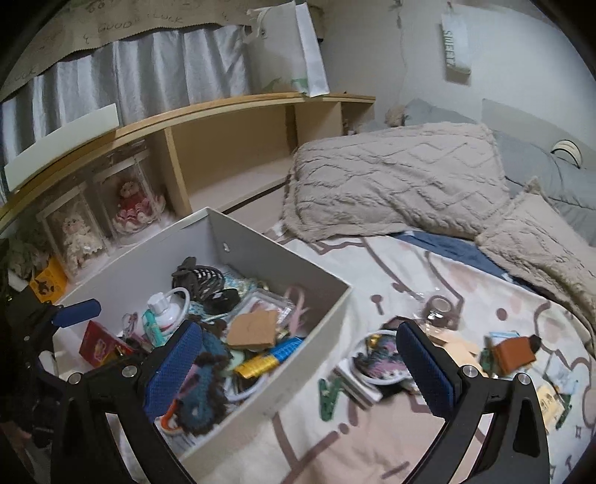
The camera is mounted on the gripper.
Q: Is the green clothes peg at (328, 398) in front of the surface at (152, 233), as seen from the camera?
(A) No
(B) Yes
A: B
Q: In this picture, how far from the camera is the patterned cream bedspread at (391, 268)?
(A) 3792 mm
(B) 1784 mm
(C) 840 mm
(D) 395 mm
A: D
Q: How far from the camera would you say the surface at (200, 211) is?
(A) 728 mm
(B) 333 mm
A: B
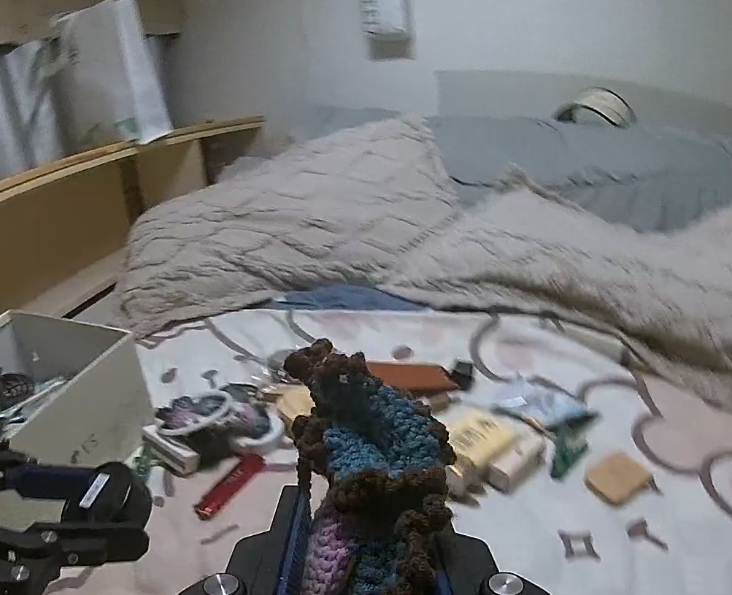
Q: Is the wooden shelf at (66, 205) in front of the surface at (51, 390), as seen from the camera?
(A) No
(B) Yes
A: A
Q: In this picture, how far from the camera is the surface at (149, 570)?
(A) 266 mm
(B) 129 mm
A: A
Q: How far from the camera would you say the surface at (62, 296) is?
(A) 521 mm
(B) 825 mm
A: B
